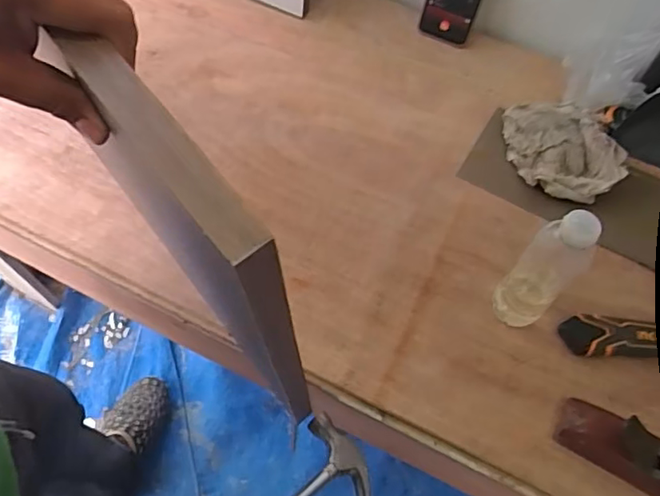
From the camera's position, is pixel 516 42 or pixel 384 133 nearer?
pixel 384 133

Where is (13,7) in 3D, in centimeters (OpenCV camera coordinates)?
(-14.2, -10.8, 25.3)

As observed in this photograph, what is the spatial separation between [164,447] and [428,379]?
751mm

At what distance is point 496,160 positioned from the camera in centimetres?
74.0

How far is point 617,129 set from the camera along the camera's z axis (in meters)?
0.74

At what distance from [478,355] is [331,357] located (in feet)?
0.53

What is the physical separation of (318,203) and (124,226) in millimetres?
238

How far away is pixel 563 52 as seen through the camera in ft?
2.73

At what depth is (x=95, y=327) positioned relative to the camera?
4.121 feet

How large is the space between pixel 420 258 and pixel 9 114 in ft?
1.91

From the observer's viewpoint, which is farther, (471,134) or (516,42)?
(516,42)

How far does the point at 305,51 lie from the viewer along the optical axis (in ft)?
2.71

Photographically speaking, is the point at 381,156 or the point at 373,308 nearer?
the point at 373,308

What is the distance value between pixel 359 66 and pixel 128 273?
43.2 centimetres

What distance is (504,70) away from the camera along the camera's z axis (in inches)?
32.34

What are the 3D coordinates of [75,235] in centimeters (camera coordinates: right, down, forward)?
(-30.5, -1.5, 67.7)

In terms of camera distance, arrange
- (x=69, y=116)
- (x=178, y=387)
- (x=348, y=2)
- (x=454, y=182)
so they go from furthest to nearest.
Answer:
1. (x=178, y=387)
2. (x=348, y=2)
3. (x=454, y=182)
4. (x=69, y=116)

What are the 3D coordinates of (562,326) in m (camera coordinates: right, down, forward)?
(0.260, 0.088, 0.631)

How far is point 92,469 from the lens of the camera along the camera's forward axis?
0.89m

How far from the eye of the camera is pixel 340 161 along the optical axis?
74.5 cm

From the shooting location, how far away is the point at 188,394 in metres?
1.19

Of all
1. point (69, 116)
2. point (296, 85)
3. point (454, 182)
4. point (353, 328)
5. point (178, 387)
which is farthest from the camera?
point (178, 387)

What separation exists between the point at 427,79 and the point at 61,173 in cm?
50.9
